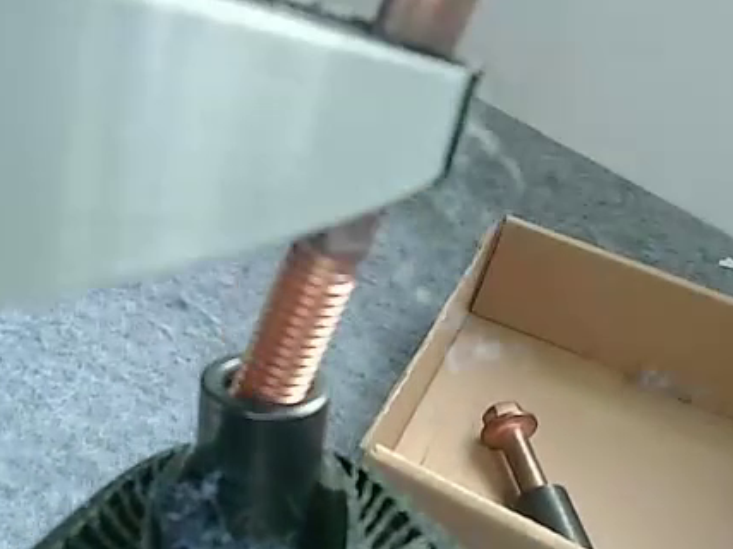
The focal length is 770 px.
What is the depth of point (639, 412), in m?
0.316
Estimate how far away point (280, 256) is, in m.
0.365
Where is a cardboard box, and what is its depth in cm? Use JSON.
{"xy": [678, 400], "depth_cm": 32.4}
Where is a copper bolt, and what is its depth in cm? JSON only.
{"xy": [510, 428], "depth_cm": 28.0}
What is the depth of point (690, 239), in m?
0.435
